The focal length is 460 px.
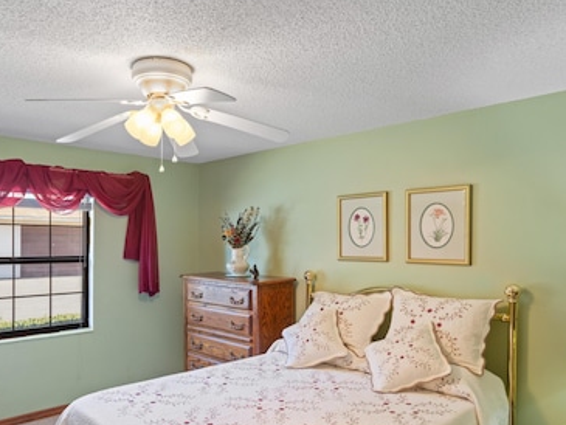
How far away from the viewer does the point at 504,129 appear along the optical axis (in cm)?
293

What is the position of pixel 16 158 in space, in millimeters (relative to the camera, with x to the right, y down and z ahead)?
(-2178, -434, 3583)

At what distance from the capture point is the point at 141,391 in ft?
7.62

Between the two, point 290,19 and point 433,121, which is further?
point 433,121

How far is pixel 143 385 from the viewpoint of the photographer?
2.42 meters

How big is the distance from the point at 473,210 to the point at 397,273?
0.67 metres

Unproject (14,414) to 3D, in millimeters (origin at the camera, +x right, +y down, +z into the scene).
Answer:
(-2230, 1681, 3474)

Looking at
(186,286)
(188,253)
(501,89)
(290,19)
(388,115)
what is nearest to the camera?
(290,19)

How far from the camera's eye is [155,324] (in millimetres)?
4467

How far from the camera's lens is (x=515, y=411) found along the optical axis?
274 cm

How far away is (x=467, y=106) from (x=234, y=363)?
85.6 inches

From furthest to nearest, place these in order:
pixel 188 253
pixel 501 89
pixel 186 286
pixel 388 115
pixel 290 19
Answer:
pixel 188 253 > pixel 186 286 > pixel 388 115 > pixel 501 89 > pixel 290 19

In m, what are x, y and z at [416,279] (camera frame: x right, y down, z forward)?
(0.91, 0.48, 3.25)

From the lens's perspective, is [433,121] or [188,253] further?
[188,253]

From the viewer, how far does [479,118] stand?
3028mm

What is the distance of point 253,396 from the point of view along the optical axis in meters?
2.34

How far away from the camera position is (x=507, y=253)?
2.87 metres

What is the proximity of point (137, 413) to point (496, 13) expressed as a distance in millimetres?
2241

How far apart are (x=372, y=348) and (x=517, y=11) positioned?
5.83ft

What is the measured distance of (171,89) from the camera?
2.21 metres

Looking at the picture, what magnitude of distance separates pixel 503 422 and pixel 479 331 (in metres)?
0.49

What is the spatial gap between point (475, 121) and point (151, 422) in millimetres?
2570
